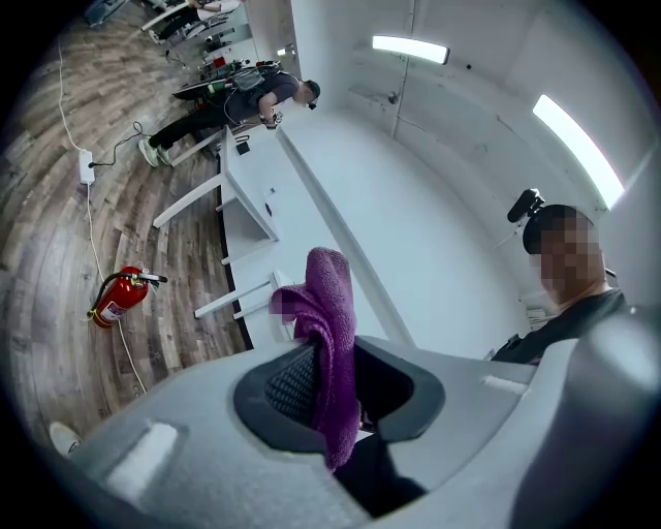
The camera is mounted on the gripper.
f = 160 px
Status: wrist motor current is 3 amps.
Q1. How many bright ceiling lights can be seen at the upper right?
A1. Two lights.

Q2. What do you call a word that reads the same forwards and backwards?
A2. A word that reads the same both ways is called a palindrome.

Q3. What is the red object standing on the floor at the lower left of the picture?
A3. It is a fire extinguisher.

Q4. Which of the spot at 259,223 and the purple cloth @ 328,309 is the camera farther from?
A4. That's the spot at 259,223.

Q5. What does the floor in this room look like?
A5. The floor looks like brownish-grey wooden planks.

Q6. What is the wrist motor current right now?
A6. 3 amps

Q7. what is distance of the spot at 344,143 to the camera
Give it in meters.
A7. About 2.07m from the camera.

